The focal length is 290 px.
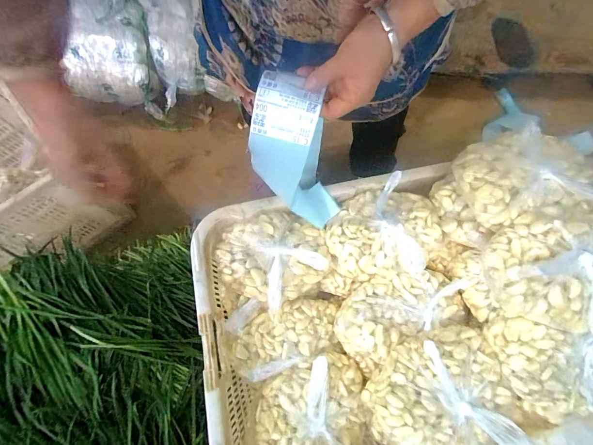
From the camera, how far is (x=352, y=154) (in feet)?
2.658

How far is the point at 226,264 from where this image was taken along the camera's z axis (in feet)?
1.700

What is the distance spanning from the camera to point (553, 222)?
0.418m

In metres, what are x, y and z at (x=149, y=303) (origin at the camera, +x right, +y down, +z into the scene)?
(-0.338, 0.186, 0.674)

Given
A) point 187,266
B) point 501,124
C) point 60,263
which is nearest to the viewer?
point 60,263

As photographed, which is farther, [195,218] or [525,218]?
[195,218]

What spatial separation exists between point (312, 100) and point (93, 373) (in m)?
0.618

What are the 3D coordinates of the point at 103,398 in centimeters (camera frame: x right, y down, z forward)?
(-35.2, 32.1, 53.7)

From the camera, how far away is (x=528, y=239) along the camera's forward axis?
1.388ft

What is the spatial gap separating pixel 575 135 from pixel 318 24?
1163mm

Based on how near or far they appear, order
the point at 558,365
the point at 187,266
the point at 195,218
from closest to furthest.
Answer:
the point at 558,365
the point at 187,266
the point at 195,218

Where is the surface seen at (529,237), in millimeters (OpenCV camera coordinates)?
(336, 22, 423)

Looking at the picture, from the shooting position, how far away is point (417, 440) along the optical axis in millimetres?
410

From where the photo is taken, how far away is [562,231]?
1.364 feet

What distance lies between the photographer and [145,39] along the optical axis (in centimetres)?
78.0

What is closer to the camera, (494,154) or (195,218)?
(494,154)

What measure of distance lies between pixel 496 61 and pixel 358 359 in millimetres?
988

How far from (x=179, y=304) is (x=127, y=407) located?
230mm

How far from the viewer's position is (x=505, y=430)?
1.371ft

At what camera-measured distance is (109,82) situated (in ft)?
2.617

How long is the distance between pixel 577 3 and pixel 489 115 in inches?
15.99

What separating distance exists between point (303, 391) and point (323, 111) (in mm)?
430

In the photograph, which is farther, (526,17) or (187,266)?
(526,17)
